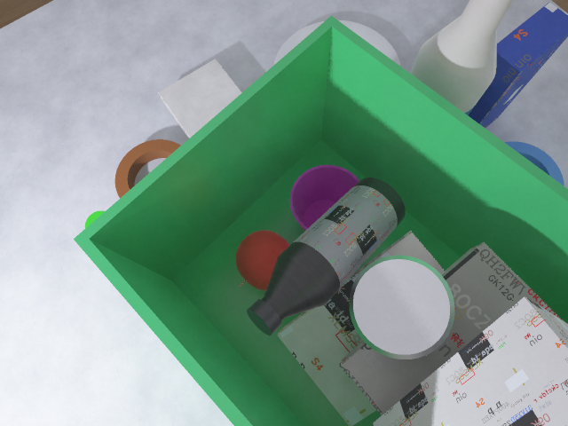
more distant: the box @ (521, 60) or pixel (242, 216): Pixel (242, 216)
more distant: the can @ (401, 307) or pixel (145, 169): Pixel (145, 169)
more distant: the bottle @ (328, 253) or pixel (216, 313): Pixel (216, 313)
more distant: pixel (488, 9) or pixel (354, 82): Pixel (354, 82)
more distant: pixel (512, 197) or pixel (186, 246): Pixel (186, 246)
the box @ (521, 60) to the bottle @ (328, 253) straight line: 273 millimeters
